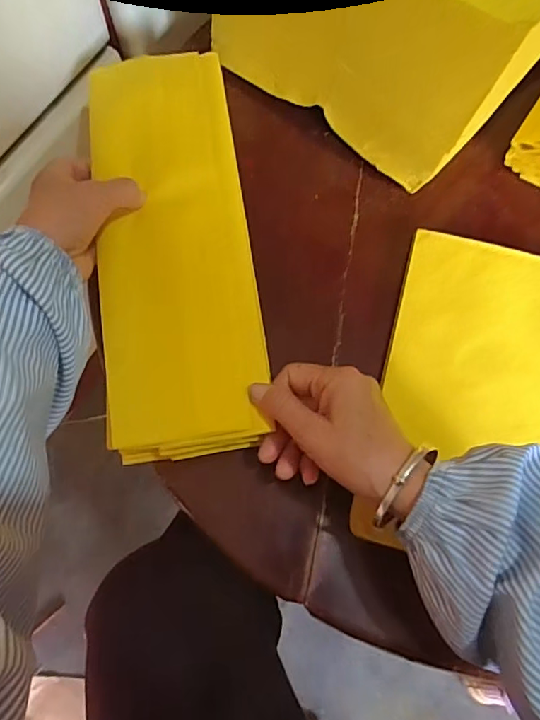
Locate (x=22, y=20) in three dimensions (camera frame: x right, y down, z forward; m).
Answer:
(-0.204, -0.281, 0.429)

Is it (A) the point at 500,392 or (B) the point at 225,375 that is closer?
(B) the point at 225,375

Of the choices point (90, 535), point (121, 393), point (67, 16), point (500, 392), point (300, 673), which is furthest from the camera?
point (90, 535)

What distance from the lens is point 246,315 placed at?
393 millimetres

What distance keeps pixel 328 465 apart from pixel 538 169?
0.359 meters

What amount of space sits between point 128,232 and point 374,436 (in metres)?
0.250

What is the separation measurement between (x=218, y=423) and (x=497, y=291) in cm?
25.9

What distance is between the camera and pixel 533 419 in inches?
16.35

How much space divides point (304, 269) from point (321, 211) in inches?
2.55

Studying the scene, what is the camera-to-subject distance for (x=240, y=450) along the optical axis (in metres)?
0.408

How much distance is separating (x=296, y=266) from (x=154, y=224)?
0.128 metres

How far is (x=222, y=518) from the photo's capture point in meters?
0.395

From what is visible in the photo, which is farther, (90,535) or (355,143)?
(90,535)

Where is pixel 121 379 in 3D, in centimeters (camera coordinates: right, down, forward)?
(-10.5, 1.4, 36.7)

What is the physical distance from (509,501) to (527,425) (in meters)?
0.156

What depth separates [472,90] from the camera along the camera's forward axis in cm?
37.7

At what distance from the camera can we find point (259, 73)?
0.511 metres

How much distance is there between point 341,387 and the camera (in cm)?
34.5

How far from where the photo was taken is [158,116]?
1.483 ft

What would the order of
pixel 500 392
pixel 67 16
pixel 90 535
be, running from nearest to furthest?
pixel 500 392
pixel 67 16
pixel 90 535

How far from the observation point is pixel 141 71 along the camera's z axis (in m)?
0.465

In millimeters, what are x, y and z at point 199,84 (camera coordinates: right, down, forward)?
(-62, -243, 458)

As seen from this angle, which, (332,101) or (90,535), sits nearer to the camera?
(332,101)
